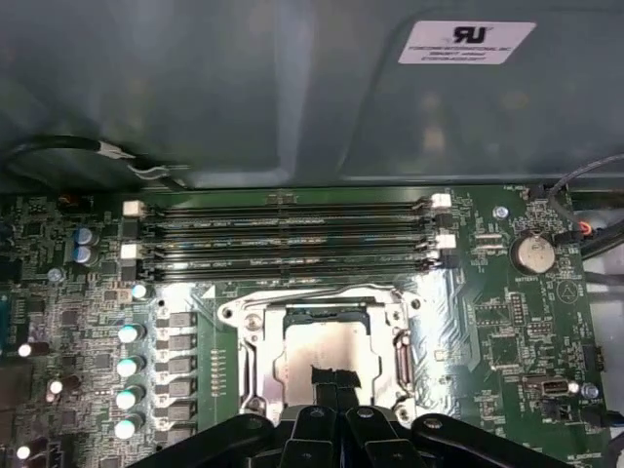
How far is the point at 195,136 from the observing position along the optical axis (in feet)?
0.504

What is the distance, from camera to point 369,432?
0.102 metres

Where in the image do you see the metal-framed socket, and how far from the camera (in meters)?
[255,322], 0.187 meters

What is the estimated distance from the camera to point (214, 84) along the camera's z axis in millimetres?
118

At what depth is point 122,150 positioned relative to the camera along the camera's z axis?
0.531 feet

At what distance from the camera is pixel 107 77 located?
4.43 inches

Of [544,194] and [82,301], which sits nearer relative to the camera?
[82,301]

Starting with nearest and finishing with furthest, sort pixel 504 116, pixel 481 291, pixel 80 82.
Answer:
pixel 80 82, pixel 504 116, pixel 481 291

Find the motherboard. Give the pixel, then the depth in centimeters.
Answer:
(526,322), 20.3 centimeters

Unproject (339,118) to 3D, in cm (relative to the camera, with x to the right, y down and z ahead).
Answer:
(1.1, -4.3, 13.8)

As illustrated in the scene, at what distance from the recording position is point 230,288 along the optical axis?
19.4 cm

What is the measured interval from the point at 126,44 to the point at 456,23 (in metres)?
0.083

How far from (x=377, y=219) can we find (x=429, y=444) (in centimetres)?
12.0

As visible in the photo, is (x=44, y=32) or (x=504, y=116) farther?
(x=504, y=116)

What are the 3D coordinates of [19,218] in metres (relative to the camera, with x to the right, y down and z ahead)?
(-0.146, -0.010, 0.192)

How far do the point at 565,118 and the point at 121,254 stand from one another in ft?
0.634

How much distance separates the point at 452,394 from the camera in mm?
193

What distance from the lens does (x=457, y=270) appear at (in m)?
0.204

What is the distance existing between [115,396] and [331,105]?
0.163 metres
